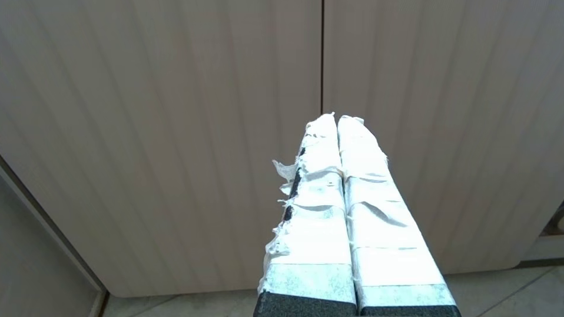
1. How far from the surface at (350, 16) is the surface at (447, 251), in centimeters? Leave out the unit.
53.0
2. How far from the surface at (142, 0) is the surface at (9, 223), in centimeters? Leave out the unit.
45.8
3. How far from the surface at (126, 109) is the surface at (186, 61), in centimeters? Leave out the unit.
10.3
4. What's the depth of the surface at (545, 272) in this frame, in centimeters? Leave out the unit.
82.7
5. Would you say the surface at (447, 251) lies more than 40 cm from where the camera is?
yes
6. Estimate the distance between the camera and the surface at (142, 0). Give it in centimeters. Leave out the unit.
37.7
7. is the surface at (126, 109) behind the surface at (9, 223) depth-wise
no
